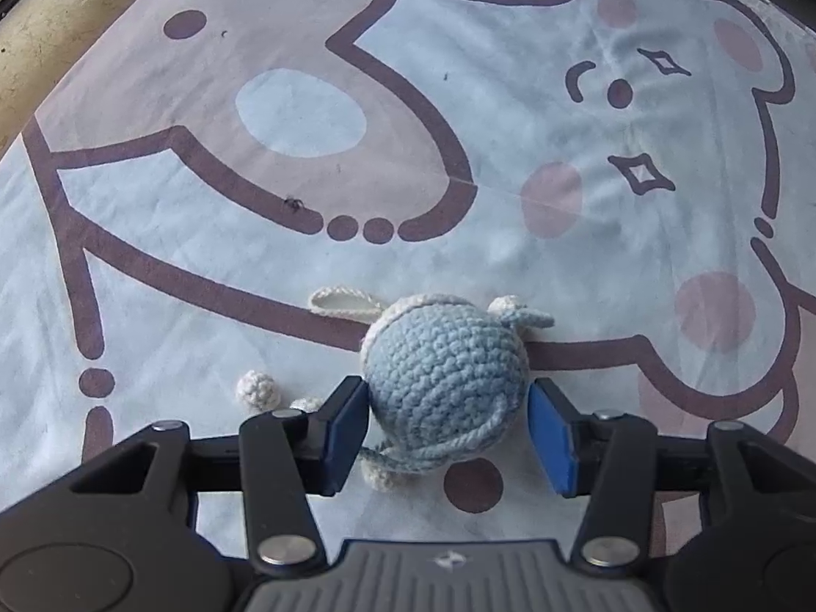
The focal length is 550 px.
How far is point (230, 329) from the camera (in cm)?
19.4
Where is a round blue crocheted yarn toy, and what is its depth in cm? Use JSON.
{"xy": [443, 381], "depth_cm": 14.1}
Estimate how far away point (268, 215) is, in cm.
21.6
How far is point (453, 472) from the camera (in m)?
0.187
